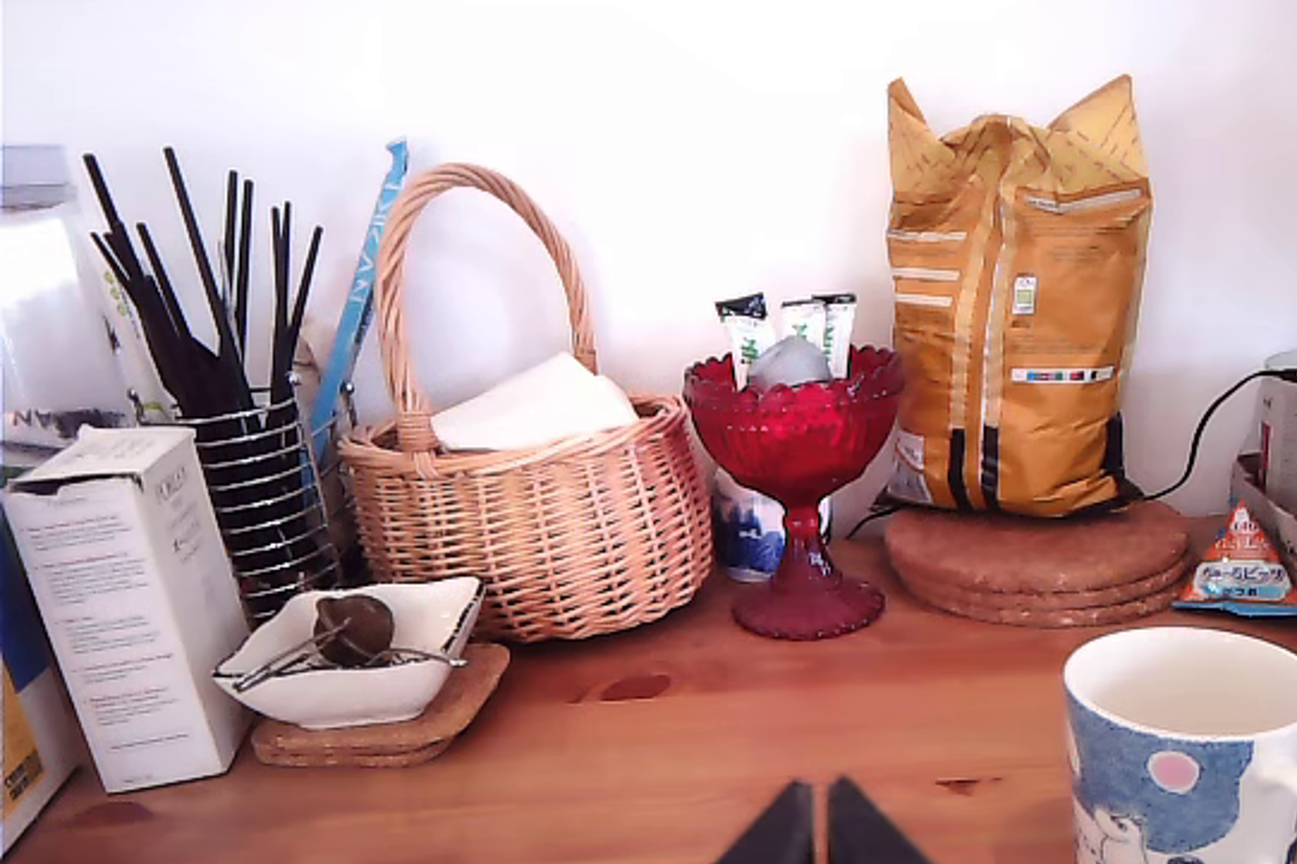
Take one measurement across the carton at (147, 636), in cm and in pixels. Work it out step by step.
True size ≈ 16.8 cm
Edges: (88, 430), (189, 779)
Size in pixels = √((189 − 88)² + (779 − 430)²) = 363 px
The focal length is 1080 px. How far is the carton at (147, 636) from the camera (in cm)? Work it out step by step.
Distance from the camera = focal length × true size ÷ size in pixels = 1080 × 16.8 ÷ 363 = 50.0 cm
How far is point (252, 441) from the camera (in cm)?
55.6
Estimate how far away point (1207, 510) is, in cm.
76.4
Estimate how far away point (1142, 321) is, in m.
0.72
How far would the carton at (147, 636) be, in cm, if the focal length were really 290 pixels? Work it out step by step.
Distance from the camera = focal length × true size ÷ size in pixels = 290 × 16.8 ÷ 363 = 13.4 cm
